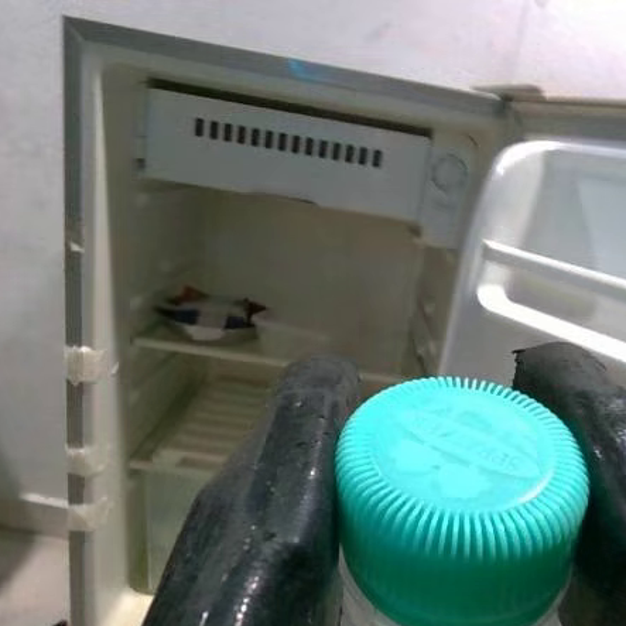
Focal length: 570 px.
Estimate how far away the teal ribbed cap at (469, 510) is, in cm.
6.6
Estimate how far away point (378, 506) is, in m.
0.063
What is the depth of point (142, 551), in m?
0.816
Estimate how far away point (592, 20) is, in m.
0.897
